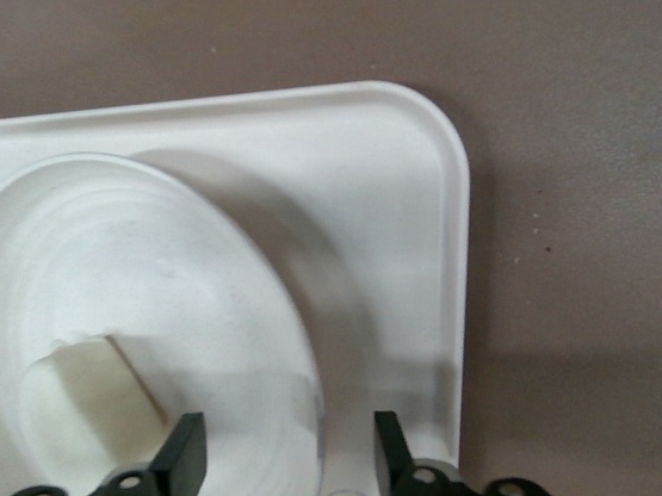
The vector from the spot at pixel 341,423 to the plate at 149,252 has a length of 10.9 centimeters.
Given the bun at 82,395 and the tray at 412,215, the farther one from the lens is the bun.
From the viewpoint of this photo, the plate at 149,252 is 19.8 centimeters away.
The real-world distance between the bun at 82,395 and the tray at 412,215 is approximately 15.7 centimeters.
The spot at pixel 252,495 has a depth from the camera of 19.7 centimeters.
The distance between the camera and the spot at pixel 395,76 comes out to 16.0 centimeters.
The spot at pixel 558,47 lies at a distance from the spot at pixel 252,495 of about 20.7 centimeters.
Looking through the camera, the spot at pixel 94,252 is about 20.8 centimeters away.
